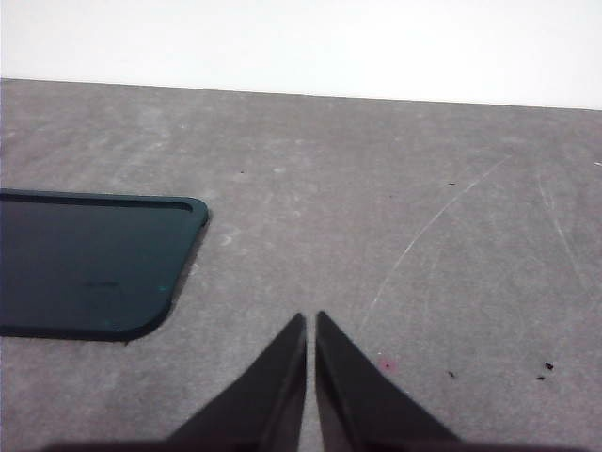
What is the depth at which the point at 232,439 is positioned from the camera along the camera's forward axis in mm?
67

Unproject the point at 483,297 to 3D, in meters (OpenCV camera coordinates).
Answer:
(0.126, 0.052, 0.306)

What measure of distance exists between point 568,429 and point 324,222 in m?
0.226

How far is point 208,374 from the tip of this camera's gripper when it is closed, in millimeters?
143

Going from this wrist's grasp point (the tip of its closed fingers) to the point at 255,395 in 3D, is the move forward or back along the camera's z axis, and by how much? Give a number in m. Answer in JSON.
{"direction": "back", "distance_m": 0.044}

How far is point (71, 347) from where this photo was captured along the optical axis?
9.95 inches

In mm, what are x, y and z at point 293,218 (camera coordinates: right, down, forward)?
(-14, -5, 382)

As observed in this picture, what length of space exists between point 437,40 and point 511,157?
0.230 meters

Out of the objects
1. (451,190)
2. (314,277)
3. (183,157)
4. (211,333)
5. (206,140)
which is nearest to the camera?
(211,333)

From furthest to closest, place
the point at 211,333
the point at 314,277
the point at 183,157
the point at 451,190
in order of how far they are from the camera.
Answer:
the point at 183,157, the point at 451,190, the point at 314,277, the point at 211,333

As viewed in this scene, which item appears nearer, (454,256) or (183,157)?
(454,256)

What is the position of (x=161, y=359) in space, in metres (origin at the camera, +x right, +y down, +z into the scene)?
(-0.086, 0.078, 0.248)

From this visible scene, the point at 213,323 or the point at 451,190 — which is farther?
the point at 451,190

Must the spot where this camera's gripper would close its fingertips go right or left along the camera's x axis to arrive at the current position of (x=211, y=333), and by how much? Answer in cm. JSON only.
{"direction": "left", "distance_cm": 6.2}

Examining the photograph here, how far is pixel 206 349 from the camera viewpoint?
25.6 cm

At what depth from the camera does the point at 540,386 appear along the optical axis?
0.244 m

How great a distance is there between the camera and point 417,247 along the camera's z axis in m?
0.353

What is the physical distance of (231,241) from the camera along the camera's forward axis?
349 mm

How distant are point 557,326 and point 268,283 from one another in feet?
0.648

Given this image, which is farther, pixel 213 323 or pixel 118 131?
pixel 118 131

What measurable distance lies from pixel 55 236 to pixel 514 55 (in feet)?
2.114

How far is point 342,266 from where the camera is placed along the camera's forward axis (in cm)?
32.7

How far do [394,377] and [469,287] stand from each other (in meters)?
0.106

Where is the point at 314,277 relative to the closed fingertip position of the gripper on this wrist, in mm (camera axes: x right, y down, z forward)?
(4, 10, 192)

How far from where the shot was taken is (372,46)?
2.100 feet

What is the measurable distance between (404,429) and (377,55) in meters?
0.652

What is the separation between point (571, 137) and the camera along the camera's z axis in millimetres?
579
